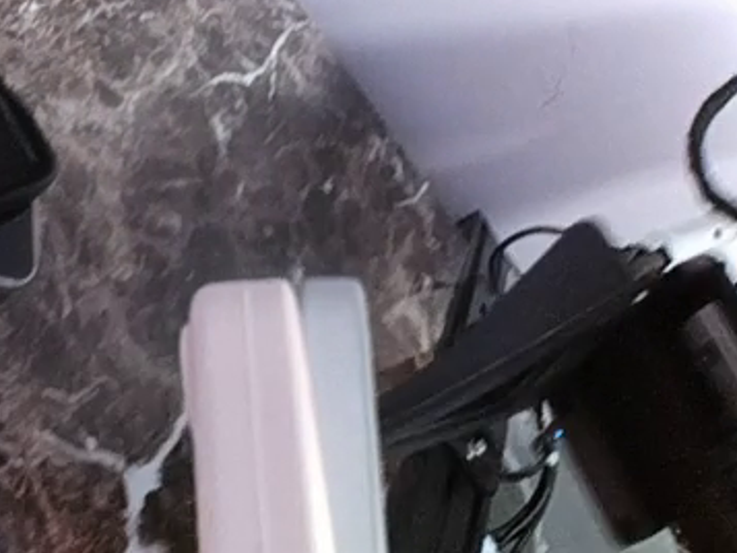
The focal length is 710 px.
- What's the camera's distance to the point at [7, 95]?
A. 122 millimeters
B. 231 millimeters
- B. 231 millimeters
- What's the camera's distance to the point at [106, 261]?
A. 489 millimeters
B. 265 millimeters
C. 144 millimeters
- B. 265 millimeters
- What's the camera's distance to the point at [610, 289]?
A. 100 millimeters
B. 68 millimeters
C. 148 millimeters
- C. 148 millimeters
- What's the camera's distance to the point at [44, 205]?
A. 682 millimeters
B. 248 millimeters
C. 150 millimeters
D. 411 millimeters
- B. 248 millimeters
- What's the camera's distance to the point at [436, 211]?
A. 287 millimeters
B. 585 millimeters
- B. 585 millimeters
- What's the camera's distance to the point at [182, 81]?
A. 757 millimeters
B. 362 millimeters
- B. 362 millimeters
